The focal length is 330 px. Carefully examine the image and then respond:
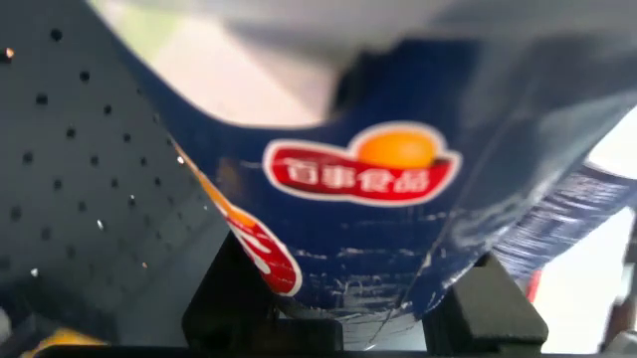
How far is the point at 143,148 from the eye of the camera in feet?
0.779

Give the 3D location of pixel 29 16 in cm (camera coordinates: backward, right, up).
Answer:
(-15.7, -14.3, 8.2)

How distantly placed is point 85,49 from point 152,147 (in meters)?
0.081

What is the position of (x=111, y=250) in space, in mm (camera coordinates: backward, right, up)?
(-255, -165, -54)

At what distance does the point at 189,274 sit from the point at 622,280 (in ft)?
1.797

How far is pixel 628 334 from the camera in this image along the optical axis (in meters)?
0.383

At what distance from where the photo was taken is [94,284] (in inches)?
10.03

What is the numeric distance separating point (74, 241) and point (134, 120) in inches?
3.78

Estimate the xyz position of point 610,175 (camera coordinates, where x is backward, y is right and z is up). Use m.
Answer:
(-0.134, 0.123, 0.003)

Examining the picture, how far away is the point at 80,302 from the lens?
25.2cm

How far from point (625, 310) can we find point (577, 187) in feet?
1.327

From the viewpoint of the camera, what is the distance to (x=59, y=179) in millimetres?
199

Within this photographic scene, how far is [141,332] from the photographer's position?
27.5 cm

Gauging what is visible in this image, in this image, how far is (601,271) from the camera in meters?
0.430

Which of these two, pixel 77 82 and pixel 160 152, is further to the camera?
pixel 160 152

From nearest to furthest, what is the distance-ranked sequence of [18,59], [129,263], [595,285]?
[18,59], [129,263], [595,285]

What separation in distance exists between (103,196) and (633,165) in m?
0.299

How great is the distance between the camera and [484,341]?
63 millimetres

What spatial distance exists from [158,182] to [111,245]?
60 millimetres

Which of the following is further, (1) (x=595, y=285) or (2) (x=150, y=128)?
(1) (x=595, y=285)

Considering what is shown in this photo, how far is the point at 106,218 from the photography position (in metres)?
0.238

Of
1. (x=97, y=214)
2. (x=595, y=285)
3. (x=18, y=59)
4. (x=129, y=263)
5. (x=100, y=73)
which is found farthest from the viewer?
(x=595, y=285)
